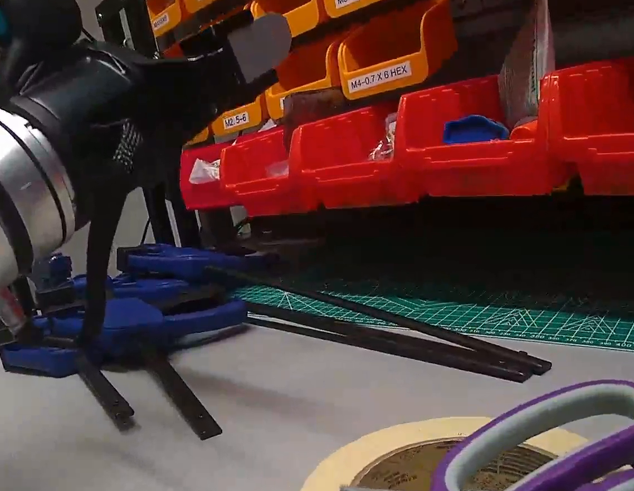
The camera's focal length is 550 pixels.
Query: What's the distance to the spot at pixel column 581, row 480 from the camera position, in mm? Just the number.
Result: 147
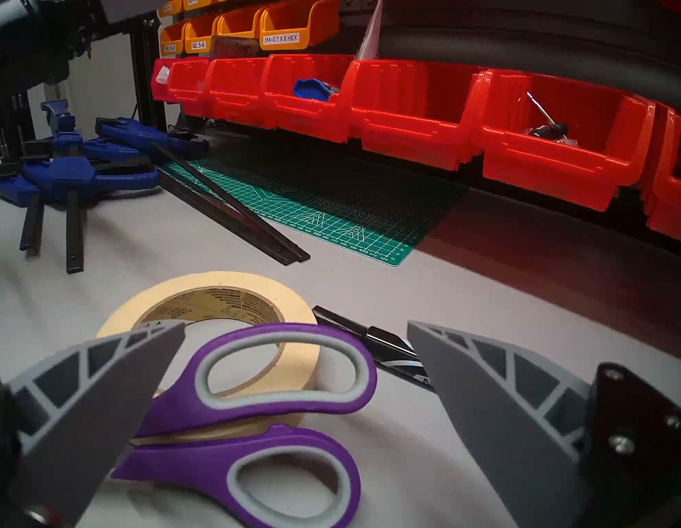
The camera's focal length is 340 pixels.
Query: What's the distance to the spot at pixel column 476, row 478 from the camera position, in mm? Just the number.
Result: 142
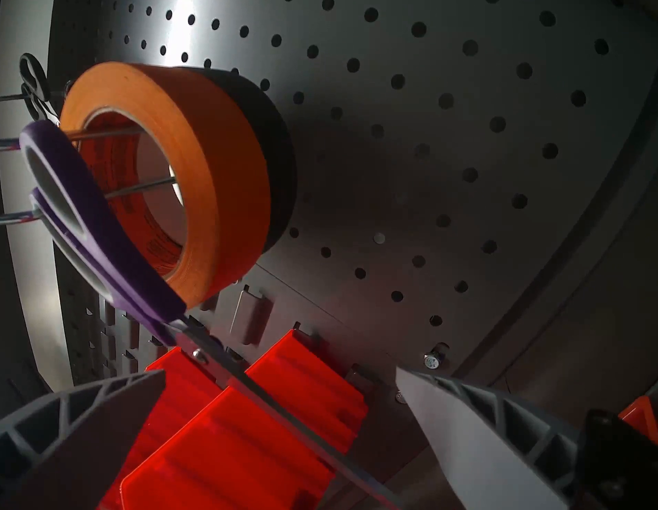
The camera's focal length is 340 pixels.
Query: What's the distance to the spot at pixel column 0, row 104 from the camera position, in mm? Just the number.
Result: 387
